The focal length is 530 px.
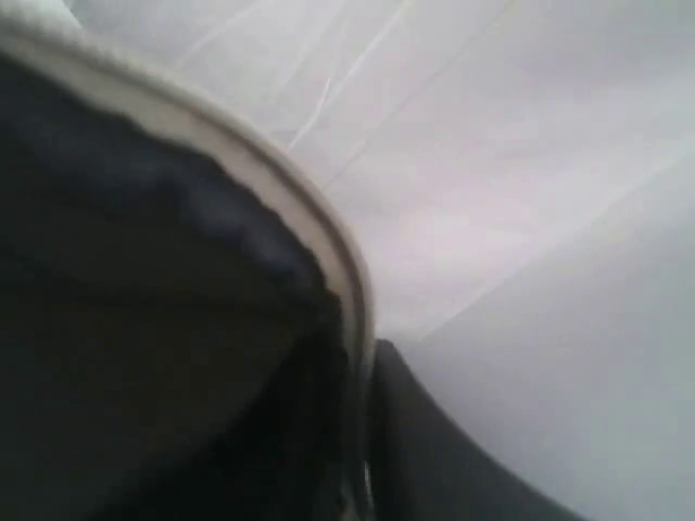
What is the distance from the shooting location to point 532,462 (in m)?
0.451

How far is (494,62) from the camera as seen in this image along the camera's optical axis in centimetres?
38.9

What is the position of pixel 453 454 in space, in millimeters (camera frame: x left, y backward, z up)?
(-15, -75, -30)

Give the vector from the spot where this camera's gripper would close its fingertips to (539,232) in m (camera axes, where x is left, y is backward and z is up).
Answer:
(-0.144, -0.278, 0.035)

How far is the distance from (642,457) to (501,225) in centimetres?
19.9

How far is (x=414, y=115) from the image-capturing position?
43.0 centimetres

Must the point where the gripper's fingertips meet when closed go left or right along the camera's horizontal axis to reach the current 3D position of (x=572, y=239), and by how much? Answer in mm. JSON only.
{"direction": "right", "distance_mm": 163}

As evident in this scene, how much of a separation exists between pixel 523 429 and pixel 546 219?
180 mm

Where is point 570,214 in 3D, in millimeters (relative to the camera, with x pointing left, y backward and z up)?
(-160, -383, 16)

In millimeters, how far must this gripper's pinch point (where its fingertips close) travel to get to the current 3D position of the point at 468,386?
372

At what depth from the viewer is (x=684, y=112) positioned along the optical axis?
13.15 inches

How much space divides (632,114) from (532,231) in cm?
10.2

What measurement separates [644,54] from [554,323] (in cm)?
19.5

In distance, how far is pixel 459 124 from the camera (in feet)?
1.351

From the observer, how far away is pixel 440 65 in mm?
410

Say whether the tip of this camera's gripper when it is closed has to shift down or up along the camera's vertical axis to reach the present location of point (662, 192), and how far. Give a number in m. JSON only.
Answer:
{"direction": "up", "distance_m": 0.061}

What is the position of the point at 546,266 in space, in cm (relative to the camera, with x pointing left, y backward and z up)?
(-14.9, -40.0, -2.2)

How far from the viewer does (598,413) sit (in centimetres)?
40.7

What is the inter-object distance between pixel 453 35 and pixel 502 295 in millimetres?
202

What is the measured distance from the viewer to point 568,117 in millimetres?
370

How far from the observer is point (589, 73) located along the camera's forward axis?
358 millimetres

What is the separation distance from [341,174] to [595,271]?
221 mm
